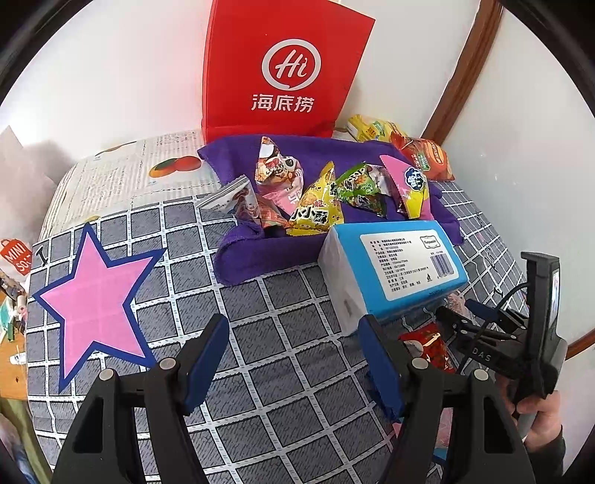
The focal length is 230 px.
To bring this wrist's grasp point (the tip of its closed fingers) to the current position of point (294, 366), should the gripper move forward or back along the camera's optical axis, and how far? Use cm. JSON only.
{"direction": "forward", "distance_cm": 4.4}

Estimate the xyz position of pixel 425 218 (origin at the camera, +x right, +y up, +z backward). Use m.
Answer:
(0.199, 0.061, -0.300)

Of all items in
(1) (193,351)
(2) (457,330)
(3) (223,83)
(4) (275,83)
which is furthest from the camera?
(4) (275,83)

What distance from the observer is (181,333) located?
169 millimetres

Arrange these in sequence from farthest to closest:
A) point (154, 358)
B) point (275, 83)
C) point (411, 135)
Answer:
point (411, 135), point (275, 83), point (154, 358)

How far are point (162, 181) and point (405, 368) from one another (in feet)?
1.07

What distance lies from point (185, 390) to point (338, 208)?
9.04 inches

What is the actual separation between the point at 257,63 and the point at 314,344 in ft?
1.09

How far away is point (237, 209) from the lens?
0.17 meters

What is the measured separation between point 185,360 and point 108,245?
208 millimetres

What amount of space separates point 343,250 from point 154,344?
0.18 metres

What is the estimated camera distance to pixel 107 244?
190 mm

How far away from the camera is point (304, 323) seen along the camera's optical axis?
19.8 cm

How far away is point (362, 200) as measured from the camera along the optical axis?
26.8 cm

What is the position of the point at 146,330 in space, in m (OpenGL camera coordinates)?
(-0.126, -0.062, -0.161)

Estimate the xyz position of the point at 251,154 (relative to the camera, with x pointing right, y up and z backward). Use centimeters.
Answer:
(-5.9, 14.9, -30.0)

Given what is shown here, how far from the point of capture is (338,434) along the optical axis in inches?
5.63

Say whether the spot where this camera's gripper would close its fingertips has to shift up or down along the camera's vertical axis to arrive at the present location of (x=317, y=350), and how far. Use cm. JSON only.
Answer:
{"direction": "down", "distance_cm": 4.5}

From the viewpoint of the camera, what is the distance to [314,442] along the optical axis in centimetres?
13.7

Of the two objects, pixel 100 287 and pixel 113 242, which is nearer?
pixel 100 287

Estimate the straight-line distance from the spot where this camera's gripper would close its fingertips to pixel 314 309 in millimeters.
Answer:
80

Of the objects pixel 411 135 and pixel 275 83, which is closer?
pixel 275 83

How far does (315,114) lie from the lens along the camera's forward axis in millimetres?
313

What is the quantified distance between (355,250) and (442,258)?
0.11 m

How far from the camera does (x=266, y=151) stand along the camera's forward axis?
0.23 meters

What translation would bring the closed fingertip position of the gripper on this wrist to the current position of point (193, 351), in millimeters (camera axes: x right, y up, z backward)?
(-39, -1, 52)
